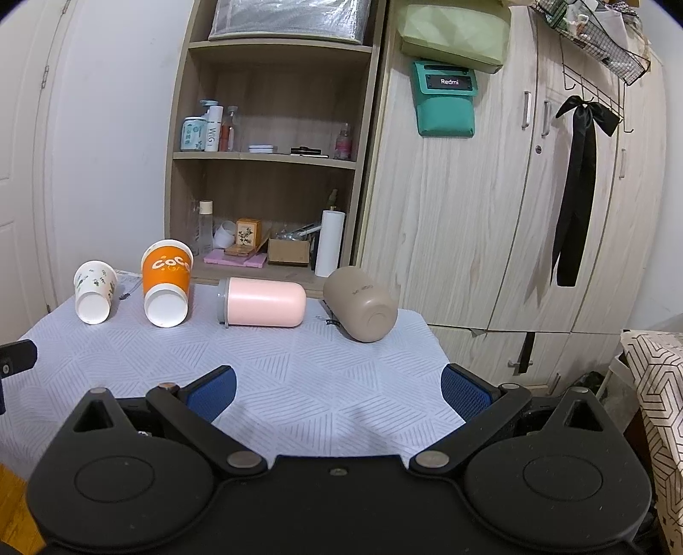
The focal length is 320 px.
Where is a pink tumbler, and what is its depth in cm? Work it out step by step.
Pixel: (245, 301)
Edges: (217, 302), (305, 302)
Span in pixels = 305 − 217 = 88 px
Actual span ≈ 11.5 cm
Depth = focal length × actual span ÷ span in pixels = 320 × 11.5 ÷ 88 = 41.8 cm
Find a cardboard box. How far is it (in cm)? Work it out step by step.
Pixel: (283, 251)
Edges: (268, 251), (309, 253)
Span in pixels = √((309 − 268)² + (253 − 251)²) = 41 px
Actual span ≈ 11.7 cm
Depth = focal length × actual span ÷ span in pixels = 320 × 11.7 ÷ 41 = 91.3 cm
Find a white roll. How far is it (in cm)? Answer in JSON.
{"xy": [333, 220], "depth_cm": 81.8}
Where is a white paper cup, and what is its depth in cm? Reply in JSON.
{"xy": [96, 280], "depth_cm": 35.0}
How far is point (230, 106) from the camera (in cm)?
82.4
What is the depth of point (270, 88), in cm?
84.4
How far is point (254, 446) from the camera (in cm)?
24.2
